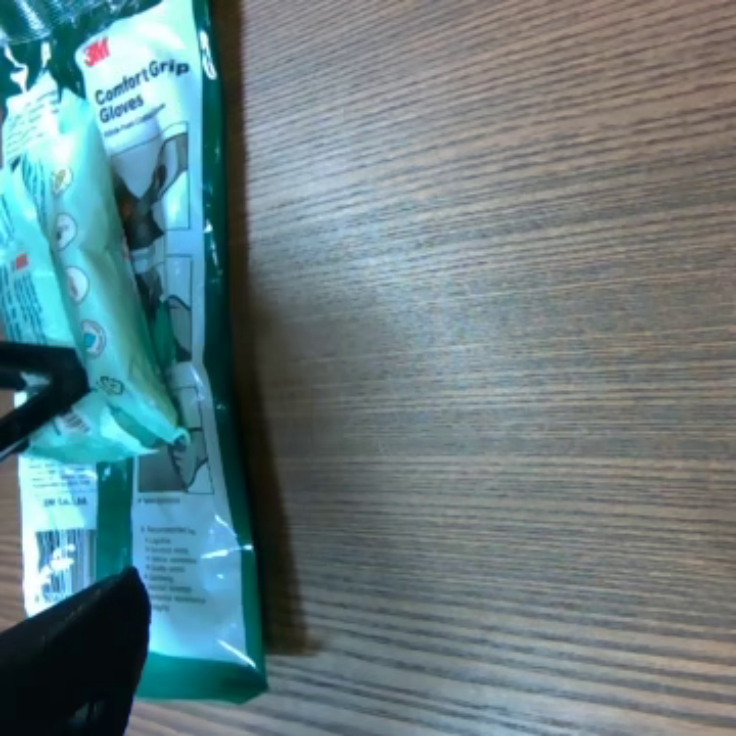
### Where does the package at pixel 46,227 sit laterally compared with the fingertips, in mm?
That's 152 mm to the left.

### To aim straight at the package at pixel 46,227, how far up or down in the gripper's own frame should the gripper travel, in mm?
Move 18 mm up.

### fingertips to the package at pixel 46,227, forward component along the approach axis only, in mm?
162 mm along the approach axis.

